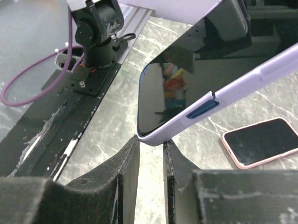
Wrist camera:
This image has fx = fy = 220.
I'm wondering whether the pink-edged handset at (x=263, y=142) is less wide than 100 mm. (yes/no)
yes
